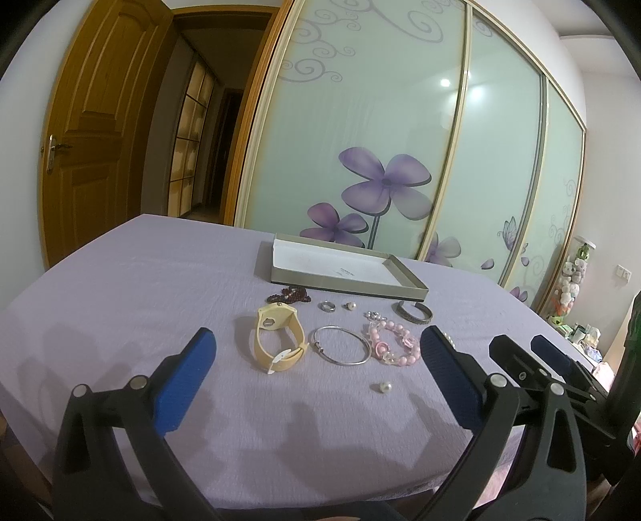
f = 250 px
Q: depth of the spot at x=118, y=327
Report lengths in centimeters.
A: The spot at x=118, y=327 sits about 19.4 cm away.
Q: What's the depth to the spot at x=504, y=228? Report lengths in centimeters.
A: 117.8 cm, roughly.
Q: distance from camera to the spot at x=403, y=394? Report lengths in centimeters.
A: Approximately 22.0 cm.
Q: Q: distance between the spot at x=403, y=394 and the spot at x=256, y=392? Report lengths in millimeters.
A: The distance is about 149 mm.
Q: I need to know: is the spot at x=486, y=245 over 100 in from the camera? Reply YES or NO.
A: NO
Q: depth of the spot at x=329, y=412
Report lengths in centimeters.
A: Close to 18.8 cm.
